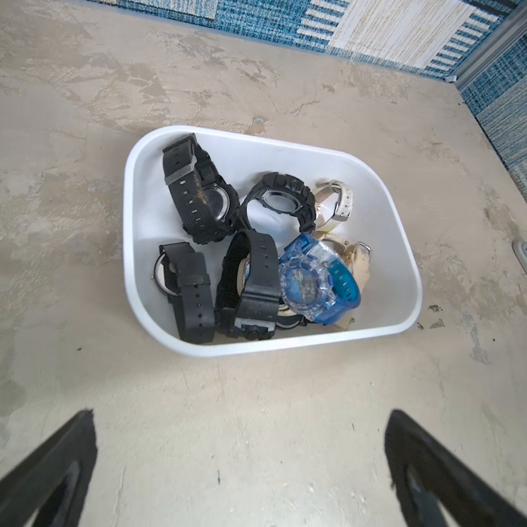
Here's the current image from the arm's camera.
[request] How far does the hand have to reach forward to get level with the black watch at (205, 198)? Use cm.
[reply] Around 13.3 centimetres forward.
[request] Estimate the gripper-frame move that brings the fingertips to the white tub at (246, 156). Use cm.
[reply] Shift 0.4 centimetres right, 4.4 centimetres up and 20.5 centimetres forward.
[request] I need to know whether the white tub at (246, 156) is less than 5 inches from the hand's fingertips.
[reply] no
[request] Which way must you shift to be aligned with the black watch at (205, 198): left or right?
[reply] Should be left.
